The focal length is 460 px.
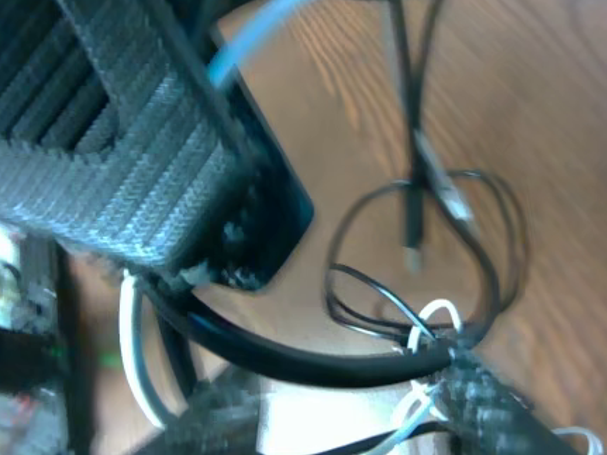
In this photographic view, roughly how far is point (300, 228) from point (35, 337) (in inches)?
20.90

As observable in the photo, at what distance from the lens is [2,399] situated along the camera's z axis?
46.8cm

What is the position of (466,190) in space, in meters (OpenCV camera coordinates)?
(0.144, -0.032, 0.392)

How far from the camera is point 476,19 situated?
46.6 cm

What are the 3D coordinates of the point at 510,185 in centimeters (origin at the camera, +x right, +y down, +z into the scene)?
(17.7, -3.6, 37.6)

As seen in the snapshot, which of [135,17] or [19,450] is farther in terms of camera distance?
[19,450]

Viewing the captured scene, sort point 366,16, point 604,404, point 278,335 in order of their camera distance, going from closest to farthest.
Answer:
point 604,404, point 278,335, point 366,16

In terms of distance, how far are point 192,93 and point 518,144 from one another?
1.301ft

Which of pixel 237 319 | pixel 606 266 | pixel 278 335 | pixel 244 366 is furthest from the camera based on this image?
pixel 237 319

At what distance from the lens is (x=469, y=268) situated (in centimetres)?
36.4

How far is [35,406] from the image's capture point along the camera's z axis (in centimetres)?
47.8

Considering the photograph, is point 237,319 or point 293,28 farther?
point 293,28

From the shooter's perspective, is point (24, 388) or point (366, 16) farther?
point (366, 16)

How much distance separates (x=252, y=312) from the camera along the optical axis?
442 mm

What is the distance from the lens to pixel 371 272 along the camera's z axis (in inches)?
15.83

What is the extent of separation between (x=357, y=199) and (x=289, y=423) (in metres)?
0.209

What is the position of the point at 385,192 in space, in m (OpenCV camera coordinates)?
(0.078, -0.033, 0.429)

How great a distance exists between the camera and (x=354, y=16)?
0.550 metres

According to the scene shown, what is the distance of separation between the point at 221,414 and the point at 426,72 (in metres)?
0.463

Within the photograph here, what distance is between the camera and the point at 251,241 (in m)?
0.059

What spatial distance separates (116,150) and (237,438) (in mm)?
41

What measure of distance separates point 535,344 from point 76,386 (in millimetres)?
445

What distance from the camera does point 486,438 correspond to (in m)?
0.060
